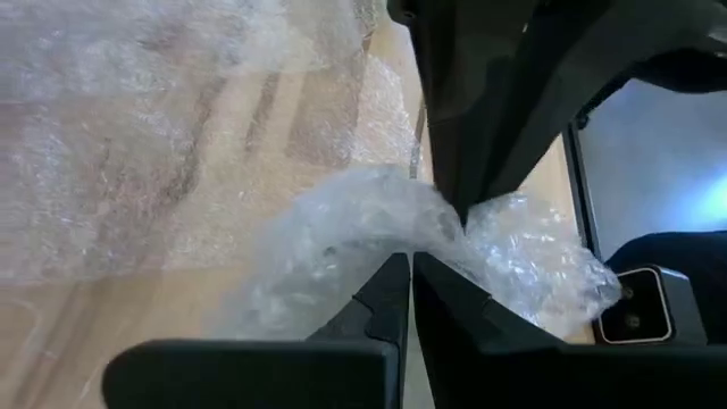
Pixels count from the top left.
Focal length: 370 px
Measured from the camera, the spot at pixel (172, 170) is 22.7 cm away.
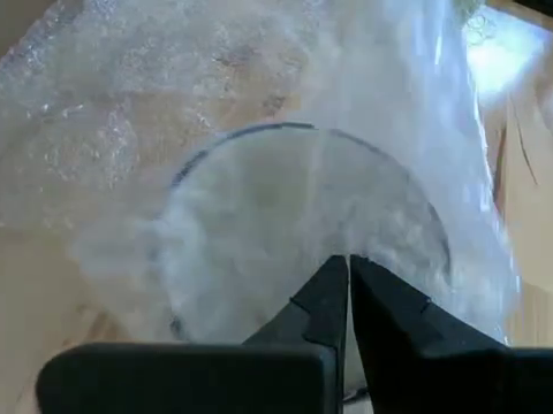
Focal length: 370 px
Measured from the camera, the spot at pixel (522, 215) is 26.7 cm away.
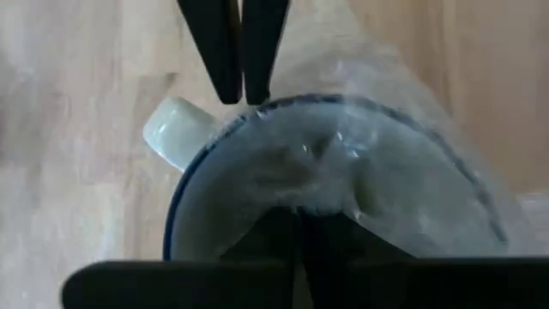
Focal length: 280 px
Measured from the camera, the spot at pixel (445, 200) is 8.6 cm away.
